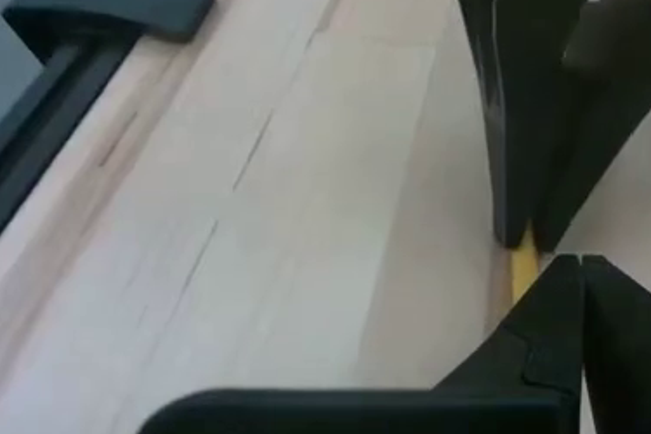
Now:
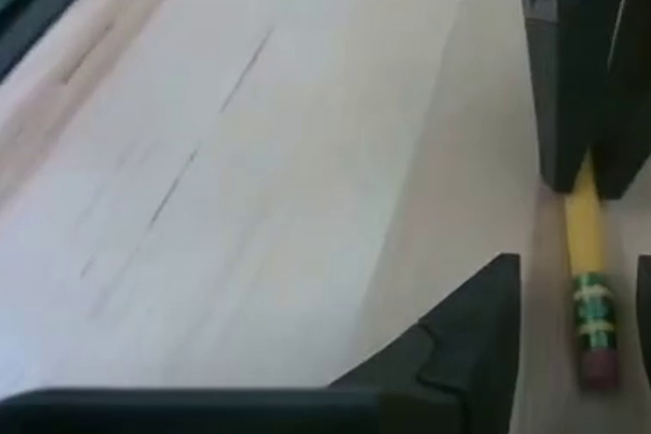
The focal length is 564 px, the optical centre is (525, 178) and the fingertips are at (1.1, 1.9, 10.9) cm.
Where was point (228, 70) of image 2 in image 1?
[238, 151]
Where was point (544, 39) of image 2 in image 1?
[497, 136]
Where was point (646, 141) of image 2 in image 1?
[573, 206]
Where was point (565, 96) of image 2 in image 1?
[510, 178]
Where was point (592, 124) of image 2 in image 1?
[530, 197]
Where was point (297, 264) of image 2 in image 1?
[306, 313]
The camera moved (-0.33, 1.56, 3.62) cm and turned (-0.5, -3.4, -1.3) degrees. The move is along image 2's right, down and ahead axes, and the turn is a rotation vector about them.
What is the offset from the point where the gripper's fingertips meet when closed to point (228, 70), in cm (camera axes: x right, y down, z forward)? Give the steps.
In image 1: (238, 151)
Lens distortion: small
With the camera's turn undone = (238, 151) rotated by (0.5, 3.4, 1.3) degrees = (280, 141)
Parallax in y = 141 - 70 = 71 px
Pixels from centre = 141 - 178 = -37 px
Depth = (focal length * move down - pixels from centre * move ahead) / parallax = (564 * 1.56 - (-37) * 3.62) / 71 = (879.84 - (-133.94)) / 71 = 1013.78 / 71 = 14.3 cm
Right of the camera = (x - centre x) * depth / focal length = (228 - 525) * 14.3 / 564 = -7.5 cm
Down from the camera = (y - centre y) * depth / focal length = (70 - 178) * 14.3 / 564 = -2.7 cm
Offset = (right, down, depth) - fingertips = (-7.5, -2.7, 14.3) - (1.1, 1.9, 10.9) = (-8.6, -4.6, 3.4) cm
Would closing now pinch that exact spot? no
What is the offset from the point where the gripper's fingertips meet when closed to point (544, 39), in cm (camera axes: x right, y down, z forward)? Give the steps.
In image 1: (497, 136)
Lens distortion: small
With the camera's turn undone = (497, 136) rotated by (0.5, 3.4, 1.3) degrees = (531, 131)
Parallax in y = 131 - 39 = 92 px
Pixels from centre = 131 - 178 = -47 px
Depth = (focal length * move down - pixels from centre * move ahead) / parallax = (564 * 1.56 - (-47) * 3.62) / 92 = (879.84 - (-170.14)) / 92 = 1049.98 / 92 = 11.4 cm
Right of the camera = (x - centre x) * depth / focal length = (544 - 525) * 11.4 / 564 = 0.4 cm
Down from the camera = (y - centre y) * depth / focal length = (39 - 178) * 11.4 / 564 = -2.8 cm
Offset = (right, down, depth) - fingertips = (0.4, -2.8, 11.4) - (1.1, 1.9, 10.9) = (-0.7, -4.7, 0.5) cm
Would closing now pinch that exact spot? no
